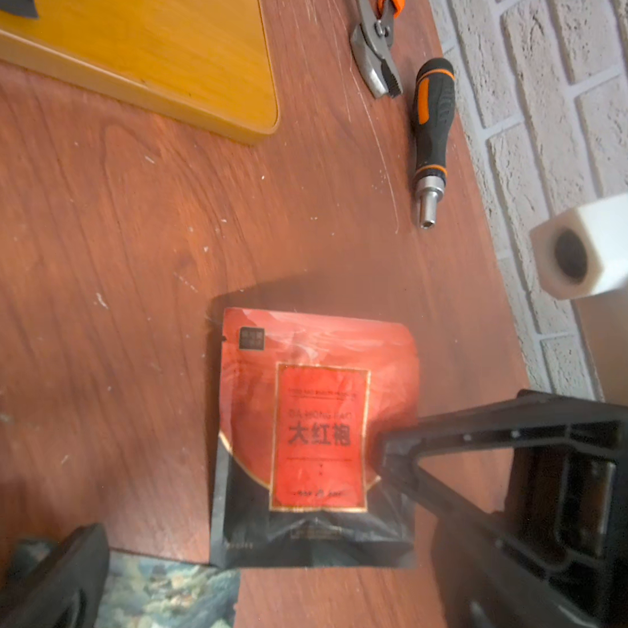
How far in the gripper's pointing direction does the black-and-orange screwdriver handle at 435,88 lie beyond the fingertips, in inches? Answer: Approximately 12.0 inches.
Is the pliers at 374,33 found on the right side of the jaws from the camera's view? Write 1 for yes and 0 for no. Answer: 1
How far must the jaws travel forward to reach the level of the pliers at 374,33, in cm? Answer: 29.3 centimeters.
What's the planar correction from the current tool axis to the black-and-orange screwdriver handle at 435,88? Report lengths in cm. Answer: Move 13.6 centimeters to the right and 10.4 centimeters up.
